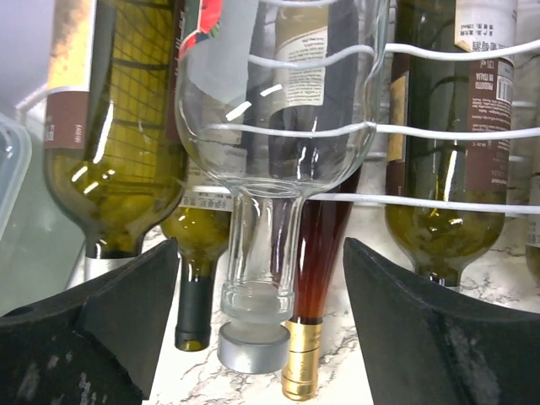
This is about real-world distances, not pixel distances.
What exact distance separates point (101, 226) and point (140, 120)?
2.28 inches

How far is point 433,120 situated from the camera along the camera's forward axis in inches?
7.74

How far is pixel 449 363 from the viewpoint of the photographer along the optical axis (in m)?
0.06

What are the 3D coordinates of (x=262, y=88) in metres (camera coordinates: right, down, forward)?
(-0.004, -0.044, 0.125)

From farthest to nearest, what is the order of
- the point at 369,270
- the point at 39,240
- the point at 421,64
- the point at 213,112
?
the point at 39,240, the point at 421,64, the point at 213,112, the point at 369,270

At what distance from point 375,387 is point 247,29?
13.1cm

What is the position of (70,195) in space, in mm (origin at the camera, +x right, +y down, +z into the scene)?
(-99, -5, 160)

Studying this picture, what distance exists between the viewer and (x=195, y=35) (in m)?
0.12

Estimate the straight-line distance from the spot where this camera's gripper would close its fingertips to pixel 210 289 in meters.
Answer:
0.14

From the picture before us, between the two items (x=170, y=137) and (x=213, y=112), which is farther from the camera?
(x=170, y=137)

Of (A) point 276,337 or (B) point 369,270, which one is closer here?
(B) point 369,270

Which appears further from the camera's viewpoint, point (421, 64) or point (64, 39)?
point (421, 64)

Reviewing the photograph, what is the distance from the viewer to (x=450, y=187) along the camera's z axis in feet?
0.64

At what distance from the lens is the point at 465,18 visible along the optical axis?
0.19m

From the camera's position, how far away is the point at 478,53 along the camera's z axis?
0.17 m

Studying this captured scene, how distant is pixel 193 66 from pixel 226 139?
0.101ft

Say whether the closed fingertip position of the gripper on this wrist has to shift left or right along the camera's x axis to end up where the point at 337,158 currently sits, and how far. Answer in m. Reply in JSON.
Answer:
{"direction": "right", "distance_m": 0.033}

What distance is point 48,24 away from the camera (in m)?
0.34

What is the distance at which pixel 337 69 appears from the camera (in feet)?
0.43

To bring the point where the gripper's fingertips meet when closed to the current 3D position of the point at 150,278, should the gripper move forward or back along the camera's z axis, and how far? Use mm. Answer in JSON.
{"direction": "back", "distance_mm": 32}

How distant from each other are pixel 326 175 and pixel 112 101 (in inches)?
4.10

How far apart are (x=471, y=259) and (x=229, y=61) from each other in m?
0.19

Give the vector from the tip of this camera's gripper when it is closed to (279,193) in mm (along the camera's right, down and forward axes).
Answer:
(9, -24, -8)

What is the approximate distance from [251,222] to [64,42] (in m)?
0.12

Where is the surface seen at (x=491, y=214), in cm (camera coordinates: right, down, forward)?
(13.3, 0.6, 19.9)

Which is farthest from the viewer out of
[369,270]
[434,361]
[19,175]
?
[19,175]

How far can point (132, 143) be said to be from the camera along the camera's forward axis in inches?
6.30
